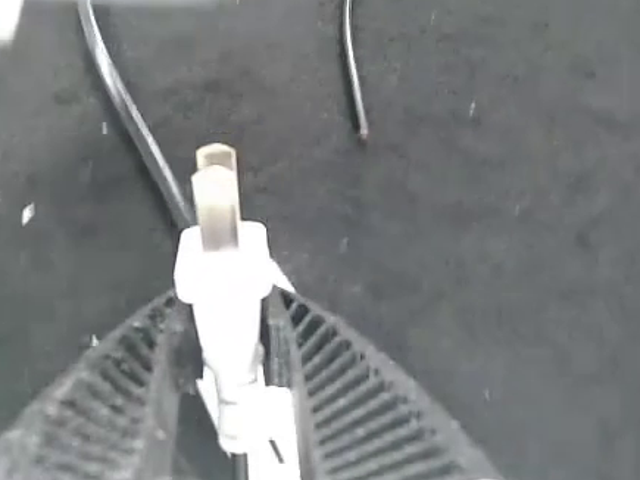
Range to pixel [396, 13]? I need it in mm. 206
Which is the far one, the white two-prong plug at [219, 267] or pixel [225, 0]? pixel [225, 0]
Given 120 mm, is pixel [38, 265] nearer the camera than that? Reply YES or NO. NO
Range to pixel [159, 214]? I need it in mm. 175
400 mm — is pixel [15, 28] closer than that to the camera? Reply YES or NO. YES
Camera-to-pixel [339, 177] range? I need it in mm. 187
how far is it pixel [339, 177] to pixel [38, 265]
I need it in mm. 83
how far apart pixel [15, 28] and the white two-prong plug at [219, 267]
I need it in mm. 115
